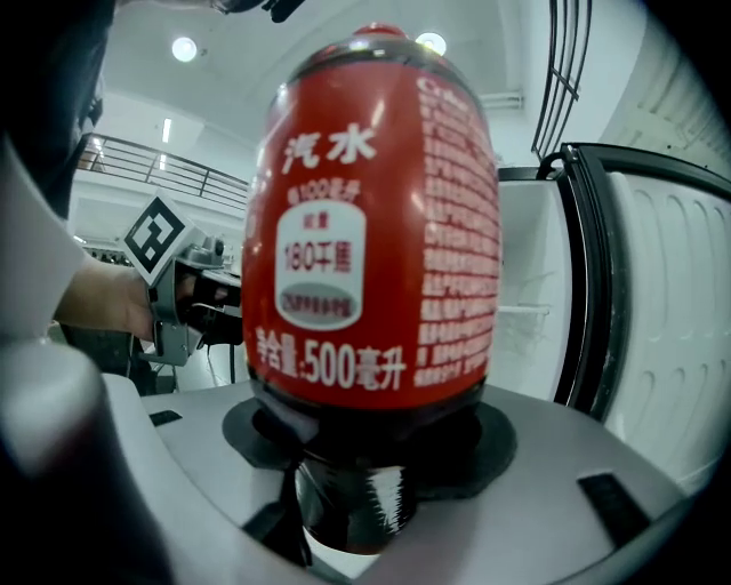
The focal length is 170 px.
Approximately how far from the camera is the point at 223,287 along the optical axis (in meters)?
0.142

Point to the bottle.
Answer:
(376,264)

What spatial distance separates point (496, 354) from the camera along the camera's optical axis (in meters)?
0.317

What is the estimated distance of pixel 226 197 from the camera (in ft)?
10.691

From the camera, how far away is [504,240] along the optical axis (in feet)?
0.995

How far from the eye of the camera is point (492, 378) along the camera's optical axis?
31.4cm

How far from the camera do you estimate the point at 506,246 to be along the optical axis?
308mm

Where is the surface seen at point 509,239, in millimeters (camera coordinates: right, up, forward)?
(286, 97, 282)

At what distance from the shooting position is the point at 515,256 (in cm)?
28.2

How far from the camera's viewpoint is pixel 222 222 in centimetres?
312.5
